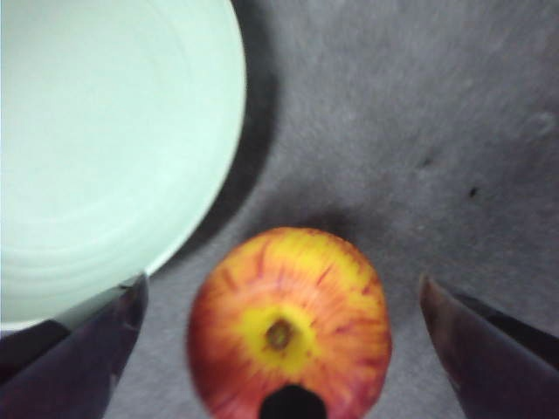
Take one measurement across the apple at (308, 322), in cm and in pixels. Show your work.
Real size ≈ 6.3 cm
Edges: (189, 322), (389, 322)
Size in the image = 389 - 189 = 200 px
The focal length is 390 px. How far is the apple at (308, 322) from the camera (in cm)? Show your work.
Distance from the camera = focal length × real size / size in the image = 390 × 6.3 / 200 = 12.3 cm
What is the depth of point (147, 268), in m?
0.161
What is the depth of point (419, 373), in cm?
17.8
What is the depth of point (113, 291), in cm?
11.3
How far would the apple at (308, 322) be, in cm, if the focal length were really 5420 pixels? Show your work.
Distance from the camera = focal length × real size / size in the image = 5420 × 6.3 / 200 = 170.7 cm
